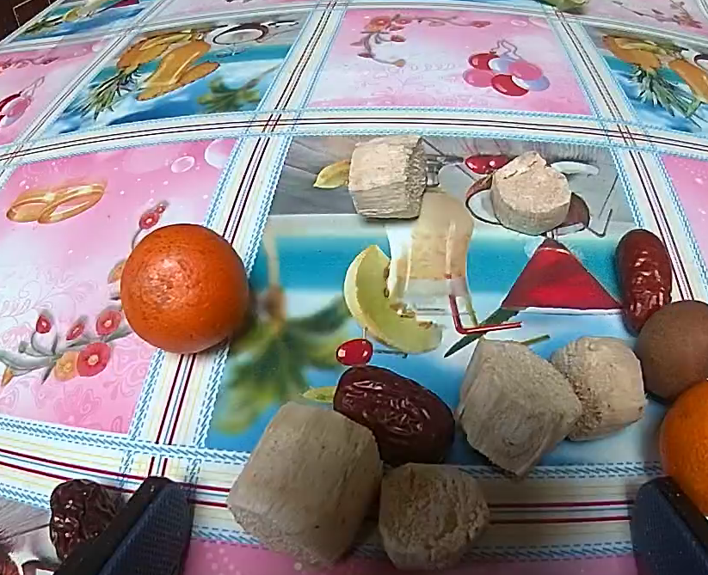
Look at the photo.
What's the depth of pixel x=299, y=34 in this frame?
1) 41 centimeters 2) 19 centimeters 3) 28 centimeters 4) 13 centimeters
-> 3)
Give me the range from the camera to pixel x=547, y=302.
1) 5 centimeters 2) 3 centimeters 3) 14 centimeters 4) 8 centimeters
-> 3)
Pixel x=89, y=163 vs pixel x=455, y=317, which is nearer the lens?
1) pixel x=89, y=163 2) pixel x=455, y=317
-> 2)
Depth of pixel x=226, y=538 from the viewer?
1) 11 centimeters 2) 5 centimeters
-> 1)
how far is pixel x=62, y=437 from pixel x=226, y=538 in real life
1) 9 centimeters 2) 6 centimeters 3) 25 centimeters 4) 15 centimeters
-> 2)
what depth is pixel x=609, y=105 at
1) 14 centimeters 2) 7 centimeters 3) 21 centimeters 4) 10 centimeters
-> 3)
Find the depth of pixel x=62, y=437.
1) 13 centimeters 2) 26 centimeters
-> 1)
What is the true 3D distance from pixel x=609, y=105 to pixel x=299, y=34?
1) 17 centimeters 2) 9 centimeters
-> 1)
